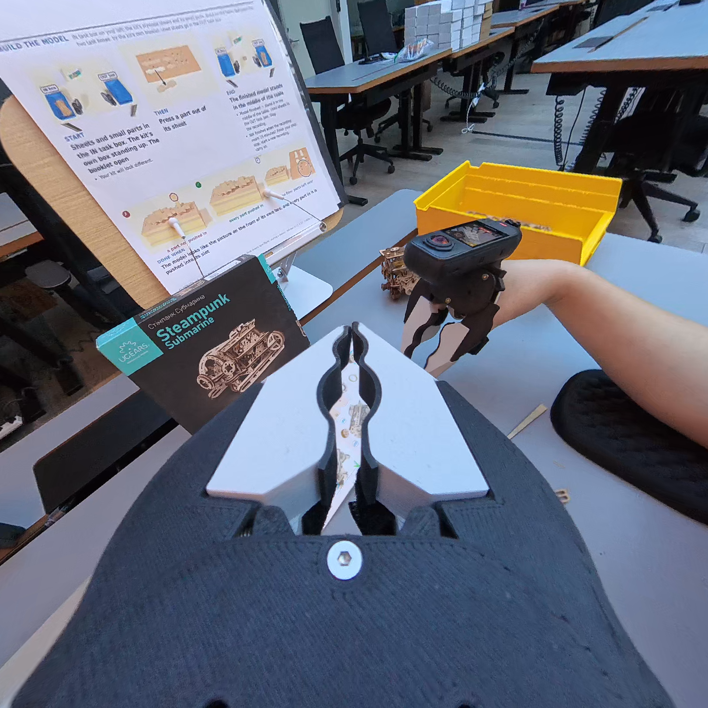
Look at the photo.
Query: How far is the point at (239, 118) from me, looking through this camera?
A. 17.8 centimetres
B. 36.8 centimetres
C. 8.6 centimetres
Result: B
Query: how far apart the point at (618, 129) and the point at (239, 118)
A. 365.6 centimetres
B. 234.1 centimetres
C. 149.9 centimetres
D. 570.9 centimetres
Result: B
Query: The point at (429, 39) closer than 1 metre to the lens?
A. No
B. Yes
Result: A
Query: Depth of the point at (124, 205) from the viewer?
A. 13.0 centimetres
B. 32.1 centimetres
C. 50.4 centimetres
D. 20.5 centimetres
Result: B
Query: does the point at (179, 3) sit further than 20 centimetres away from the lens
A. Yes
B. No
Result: A
